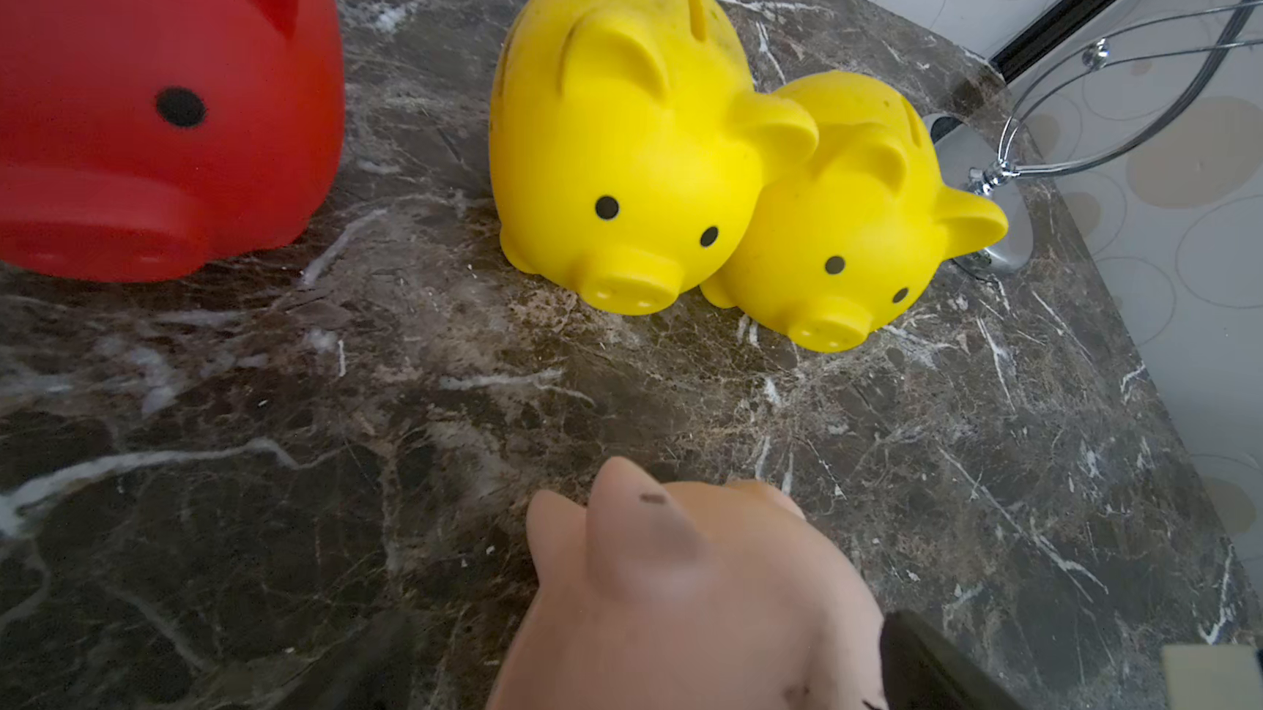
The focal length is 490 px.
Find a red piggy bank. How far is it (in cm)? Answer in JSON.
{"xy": [143, 45], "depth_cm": 9.2}
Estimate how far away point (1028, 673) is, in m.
0.28
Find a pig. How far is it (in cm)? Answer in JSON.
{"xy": [636, 140], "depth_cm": 14.2}
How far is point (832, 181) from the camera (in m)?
0.18
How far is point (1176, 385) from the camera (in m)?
0.55
